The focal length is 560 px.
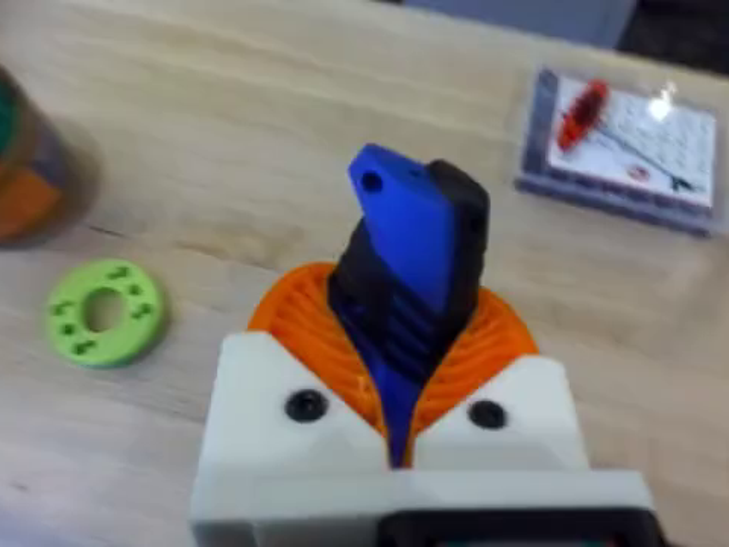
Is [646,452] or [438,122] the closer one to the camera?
[646,452]

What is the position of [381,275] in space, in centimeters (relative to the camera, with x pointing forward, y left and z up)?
(17.9, -0.6, -0.1)

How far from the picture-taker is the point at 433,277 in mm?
173

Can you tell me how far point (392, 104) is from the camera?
60.2cm

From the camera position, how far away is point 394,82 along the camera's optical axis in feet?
2.02

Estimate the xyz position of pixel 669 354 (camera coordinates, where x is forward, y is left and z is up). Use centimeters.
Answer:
(49.7, -27.8, -7.4)

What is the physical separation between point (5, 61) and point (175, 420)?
1.454ft

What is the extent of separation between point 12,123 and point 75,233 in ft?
0.35

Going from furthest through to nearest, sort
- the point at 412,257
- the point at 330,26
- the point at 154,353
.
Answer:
the point at 330,26 > the point at 154,353 > the point at 412,257

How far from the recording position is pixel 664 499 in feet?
1.46

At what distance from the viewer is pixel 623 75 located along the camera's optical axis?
622mm

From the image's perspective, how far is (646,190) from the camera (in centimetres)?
51.9

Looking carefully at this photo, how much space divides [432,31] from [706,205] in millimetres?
358

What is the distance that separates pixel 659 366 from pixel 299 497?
1.558ft

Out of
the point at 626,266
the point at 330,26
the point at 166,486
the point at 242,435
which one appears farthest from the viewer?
the point at 330,26

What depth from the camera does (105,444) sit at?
45.5 cm

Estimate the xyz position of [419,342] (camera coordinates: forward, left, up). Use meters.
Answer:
(0.179, -0.018, -0.022)

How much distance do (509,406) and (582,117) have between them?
19.26 inches

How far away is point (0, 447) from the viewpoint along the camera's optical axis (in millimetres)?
453

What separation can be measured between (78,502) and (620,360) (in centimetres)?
46.4

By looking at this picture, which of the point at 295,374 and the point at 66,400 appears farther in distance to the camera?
the point at 66,400

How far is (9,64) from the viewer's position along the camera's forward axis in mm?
608

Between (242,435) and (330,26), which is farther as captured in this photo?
(330,26)
